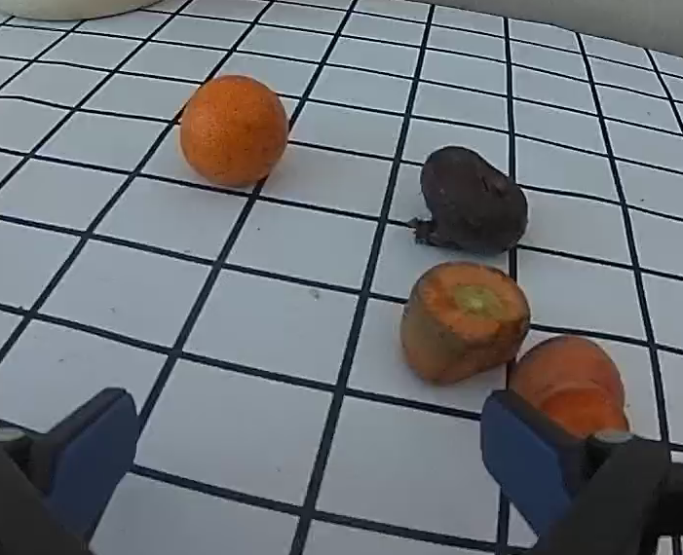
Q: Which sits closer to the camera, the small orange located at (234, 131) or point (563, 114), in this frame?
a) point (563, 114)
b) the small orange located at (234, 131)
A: b) the small orange located at (234, 131)
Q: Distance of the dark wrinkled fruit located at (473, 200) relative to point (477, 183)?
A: 0.3 inches.
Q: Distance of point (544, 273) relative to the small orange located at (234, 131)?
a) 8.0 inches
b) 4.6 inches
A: b) 4.6 inches
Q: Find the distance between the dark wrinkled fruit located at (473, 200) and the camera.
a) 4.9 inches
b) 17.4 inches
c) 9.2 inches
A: c) 9.2 inches
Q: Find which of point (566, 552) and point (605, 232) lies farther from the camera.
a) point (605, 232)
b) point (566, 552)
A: a) point (605, 232)
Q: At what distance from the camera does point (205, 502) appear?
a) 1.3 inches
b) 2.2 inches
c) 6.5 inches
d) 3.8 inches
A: c) 6.5 inches
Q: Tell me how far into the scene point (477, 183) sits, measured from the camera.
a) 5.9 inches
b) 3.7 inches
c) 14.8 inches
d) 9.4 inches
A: d) 9.4 inches
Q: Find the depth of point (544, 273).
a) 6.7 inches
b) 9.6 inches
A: b) 9.6 inches
